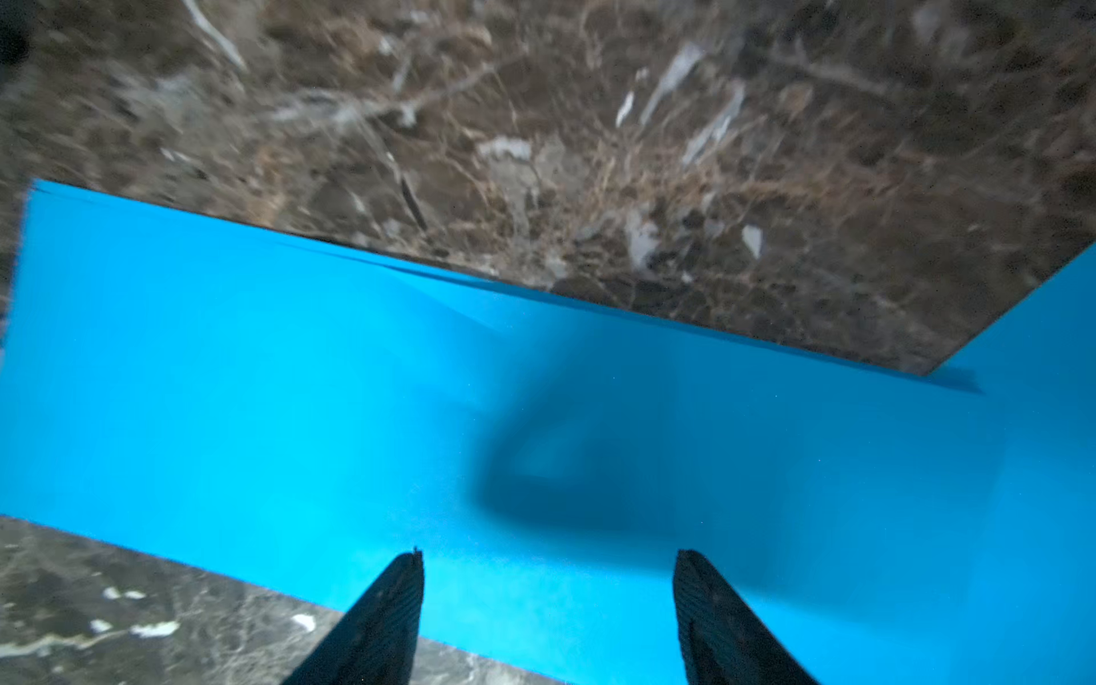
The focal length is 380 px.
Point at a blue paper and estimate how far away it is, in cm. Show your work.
Location: (279, 407)
Opposite edges: (473, 651), (542, 294)
Span in pixels = sqrt((542 - 473)^2 + (651 - 294)^2) = 364 px
Real span ≈ 10.7 cm
Distance = focal length * real span / span in pixels = 380 * 10.7 / 364 = 11.2 cm
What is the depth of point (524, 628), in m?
0.119
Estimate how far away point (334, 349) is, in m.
0.120
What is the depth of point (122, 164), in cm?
12.3
